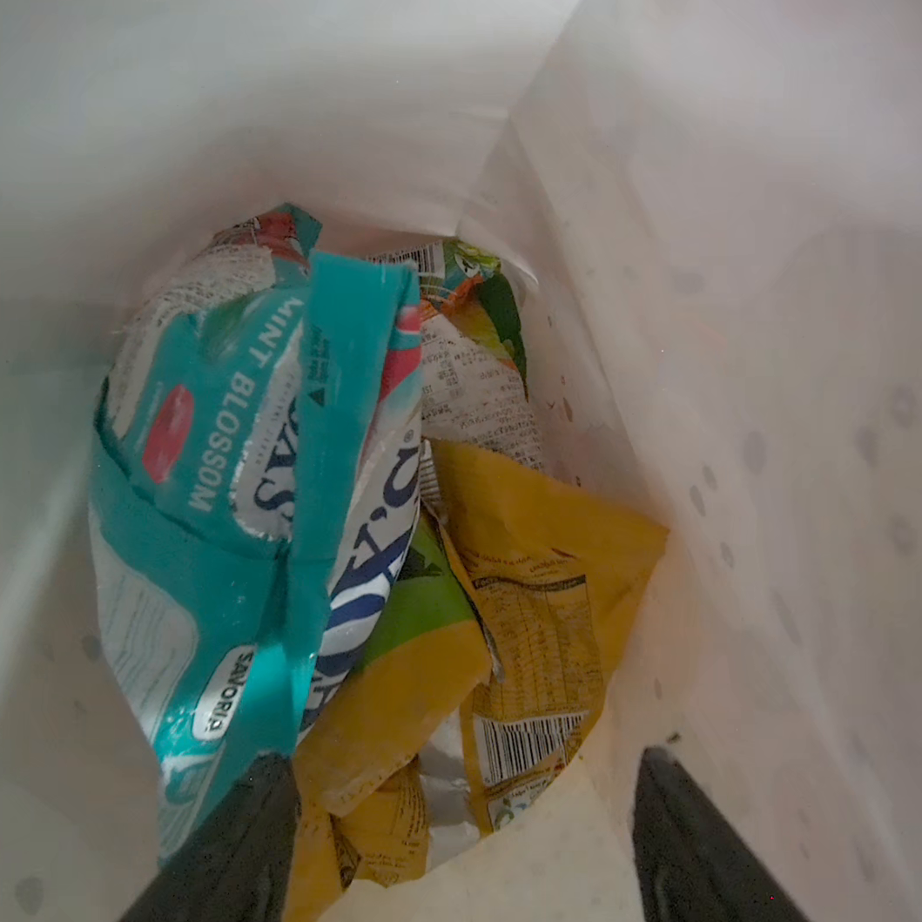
Does the gripper overshoot the mustard-yellow snack at (x=545, y=593) with its fingertips when it advances 5 centimeters in its pointing direction? Reply YES or NO. NO
In the camera view, which horizontal direction from the mustard-yellow snack at (x=545, y=593) is the gripper in? Left
When the teal snack at (x=227, y=501) is moved to the mustard-yellow snack at (x=545, y=593), does it go right or left in the photo? Right
